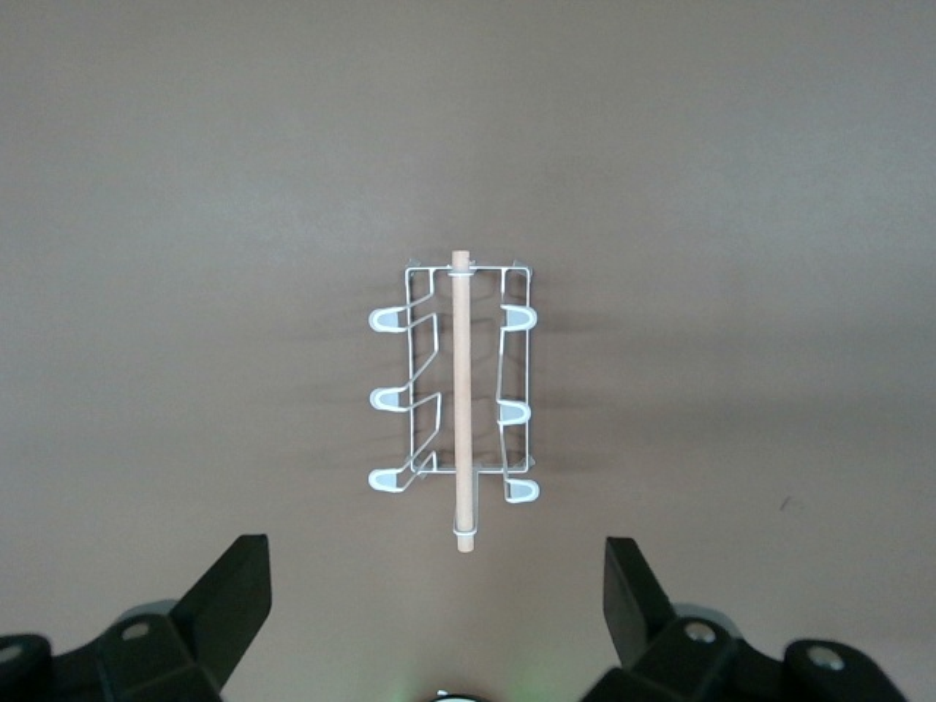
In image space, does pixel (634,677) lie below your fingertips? yes
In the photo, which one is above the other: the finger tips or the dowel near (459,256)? the dowel near (459,256)
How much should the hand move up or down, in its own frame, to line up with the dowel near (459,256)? up 4.5 in
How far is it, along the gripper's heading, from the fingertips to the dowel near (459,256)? 11.2 in
